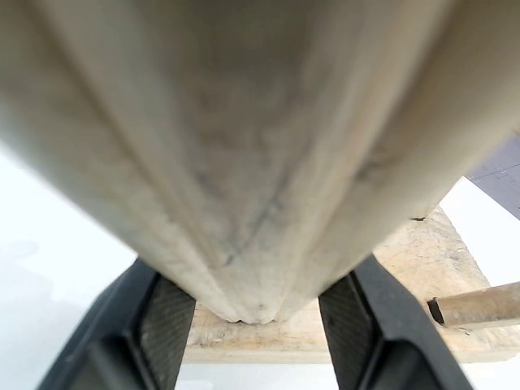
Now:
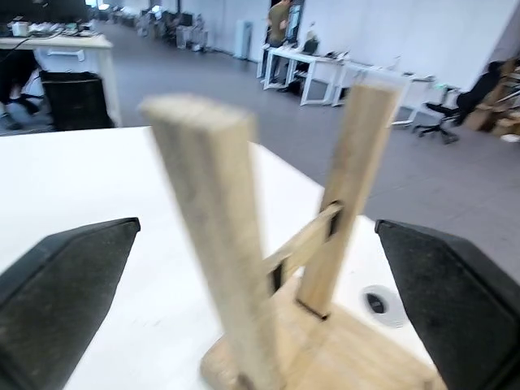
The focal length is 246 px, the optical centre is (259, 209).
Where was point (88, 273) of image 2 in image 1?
on the gripper
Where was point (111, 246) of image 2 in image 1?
on the gripper
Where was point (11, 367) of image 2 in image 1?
on the gripper
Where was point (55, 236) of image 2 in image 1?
on the gripper
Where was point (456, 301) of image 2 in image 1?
on the gripper
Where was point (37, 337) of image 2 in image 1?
on the gripper
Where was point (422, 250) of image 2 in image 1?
on the gripper
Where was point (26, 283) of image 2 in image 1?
on the gripper
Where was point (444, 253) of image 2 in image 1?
on the gripper
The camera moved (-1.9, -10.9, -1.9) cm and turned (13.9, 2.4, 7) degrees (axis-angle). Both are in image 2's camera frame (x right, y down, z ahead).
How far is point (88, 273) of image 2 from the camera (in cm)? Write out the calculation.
Same point in image 1: it moves with the camera, so can't triangulate
Depth ≈ 7.0 cm
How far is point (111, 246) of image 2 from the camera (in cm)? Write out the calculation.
Same point in image 1: it moves with the camera, so can't triangulate
Depth ≈ 8.2 cm
